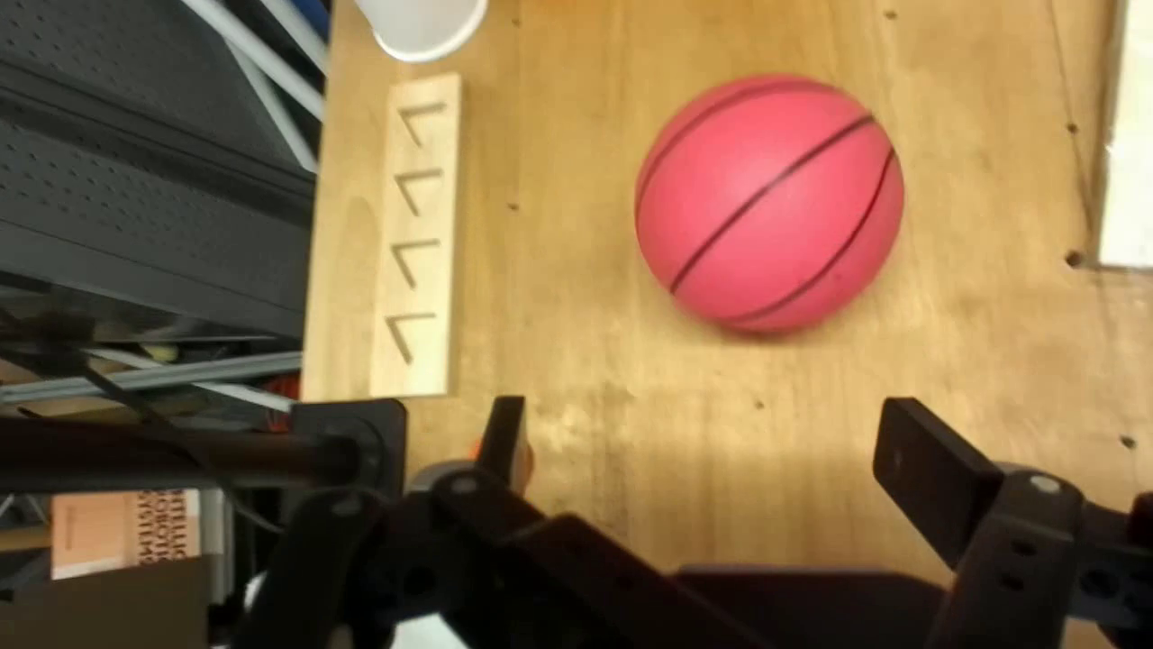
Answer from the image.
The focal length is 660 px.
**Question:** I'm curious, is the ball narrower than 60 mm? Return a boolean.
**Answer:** false

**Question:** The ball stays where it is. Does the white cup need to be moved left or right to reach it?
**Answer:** right

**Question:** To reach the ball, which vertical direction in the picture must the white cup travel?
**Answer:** down

